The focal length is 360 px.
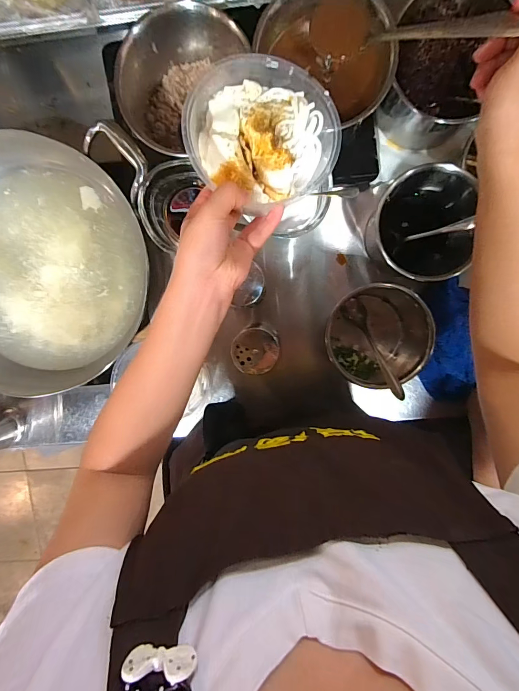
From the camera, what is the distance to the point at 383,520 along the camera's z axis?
229 mm

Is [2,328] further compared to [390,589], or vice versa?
[2,328]

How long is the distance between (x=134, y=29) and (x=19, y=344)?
0.467 m

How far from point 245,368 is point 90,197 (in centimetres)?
36.1

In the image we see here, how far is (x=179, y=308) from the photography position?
0.298m

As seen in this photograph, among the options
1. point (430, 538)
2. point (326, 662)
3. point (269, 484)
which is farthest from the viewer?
point (269, 484)

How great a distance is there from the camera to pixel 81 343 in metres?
0.580

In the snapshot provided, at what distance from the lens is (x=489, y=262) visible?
323mm

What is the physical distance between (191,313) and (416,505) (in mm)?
216

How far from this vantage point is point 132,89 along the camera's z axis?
444 mm

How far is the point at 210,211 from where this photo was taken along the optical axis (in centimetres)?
28.8

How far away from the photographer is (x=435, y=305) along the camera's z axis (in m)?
0.511

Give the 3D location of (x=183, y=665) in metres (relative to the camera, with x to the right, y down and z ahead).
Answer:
(-0.035, 0.150, 0.169)

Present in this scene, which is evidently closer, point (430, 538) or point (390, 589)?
point (390, 589)

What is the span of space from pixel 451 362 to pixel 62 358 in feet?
1.952

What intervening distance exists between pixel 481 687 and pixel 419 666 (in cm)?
2.5

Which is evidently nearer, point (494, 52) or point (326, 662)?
point (326, 662)

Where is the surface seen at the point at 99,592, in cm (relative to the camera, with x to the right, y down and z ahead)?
(-9.6, 14.9, 21.8)

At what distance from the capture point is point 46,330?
0.582 m

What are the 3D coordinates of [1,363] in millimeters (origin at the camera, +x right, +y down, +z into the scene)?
(-409, 29, 573)

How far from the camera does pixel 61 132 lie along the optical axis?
54.4cm

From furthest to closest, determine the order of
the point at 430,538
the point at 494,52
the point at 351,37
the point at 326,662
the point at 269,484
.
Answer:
the point at 351,37, the point at 494,52, the point at 269,484, the point at 430,538, the point at 326,662

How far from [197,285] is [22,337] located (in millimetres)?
445
